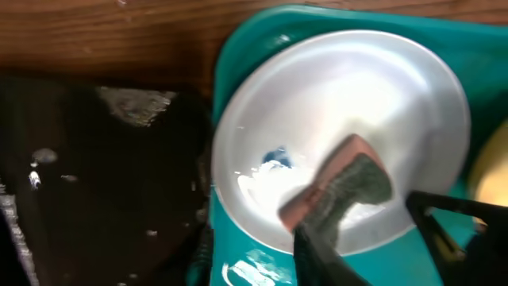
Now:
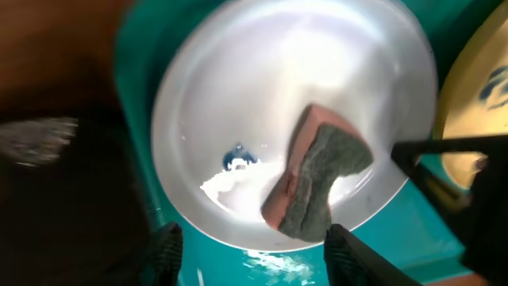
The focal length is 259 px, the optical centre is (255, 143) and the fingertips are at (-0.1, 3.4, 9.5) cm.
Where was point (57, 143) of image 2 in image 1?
[152, 113]
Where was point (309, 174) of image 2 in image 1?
[335, 191]
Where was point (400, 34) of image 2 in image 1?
[443, 91]
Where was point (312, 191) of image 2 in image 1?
[333, 206]
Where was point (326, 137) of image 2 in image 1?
[361, 166]
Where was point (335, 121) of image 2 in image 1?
[370, 154]
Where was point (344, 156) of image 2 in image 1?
[370, 186]
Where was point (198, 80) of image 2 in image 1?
[270, 86]
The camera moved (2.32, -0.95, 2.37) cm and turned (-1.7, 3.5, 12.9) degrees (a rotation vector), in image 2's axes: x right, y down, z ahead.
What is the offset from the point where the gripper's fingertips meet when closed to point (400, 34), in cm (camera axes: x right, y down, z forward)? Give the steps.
In image 1: (443, 91)
Lens distortion: too large to triangulate
Estimated depth ≈ 15.8 cm
Right of the camera ≈ 9.0 cm
Down from the camera ≈ -6.8 cm
Offset = (right, down, depth) − fingertips = (9.0, -6.8, 15.8) − (-0.1, 3.4, 9.5) = (9.1, -10.2, 6.3) cm
Would the fingertips close on that exact spot? no
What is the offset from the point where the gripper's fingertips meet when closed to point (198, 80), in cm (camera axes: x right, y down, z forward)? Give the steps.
In image 1: (270, 86)
Lens distortion: small
With the camera's turn undone = (270, 86) rotated by (1.7, -3.5, -12.9) degrees = (240, 78)
Disparity in x = 240 − 198 = 42 px
Pixels from centre = 240 − 255 = -15 px
Depth = (focal length × move right − pixels from centre × move ahead) ÷ disparity = (259 × 2.32 − (-15) × 2.37) ÷ 42 = (600.88 − (-35.55)) ÷ 42 = 636.43 ÷ 42 = 15.2 cm
Right of the camera = (x − centre x) × depth ÷ focal length = (198 − 255) × 15.2 ÷ 259 = -3.3 cm
Down from the camera = (y − centre y) × depth ÷ focal length = (80 − 143) × 15.2 ÷ 259 = -3.7 cm
Offset = (right, down, depth) − fingertips = (-3.3, -3.7, 15.2) − (-0.1, 3.4, 9.5) = (-3.2, -7.1, 5.7) cm
Would the fingertips close on that exact spot? no
